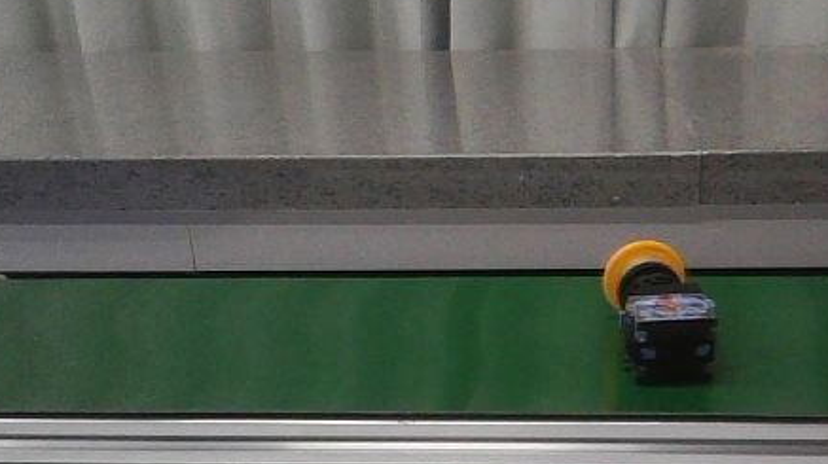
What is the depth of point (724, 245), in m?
0.681
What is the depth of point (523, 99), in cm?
129.7
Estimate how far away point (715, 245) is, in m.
0.681
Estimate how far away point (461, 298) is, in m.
0.468
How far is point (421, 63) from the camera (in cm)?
124.5
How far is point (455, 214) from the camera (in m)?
0.684
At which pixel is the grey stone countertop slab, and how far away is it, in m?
(27, 129), 1.300 m
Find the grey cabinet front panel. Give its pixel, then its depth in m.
(783, 245), 0.680 m
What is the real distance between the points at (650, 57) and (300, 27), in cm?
49.0
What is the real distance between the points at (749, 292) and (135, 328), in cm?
29.6
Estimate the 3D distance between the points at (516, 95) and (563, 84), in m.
0.090
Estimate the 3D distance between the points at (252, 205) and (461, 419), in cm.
39.3
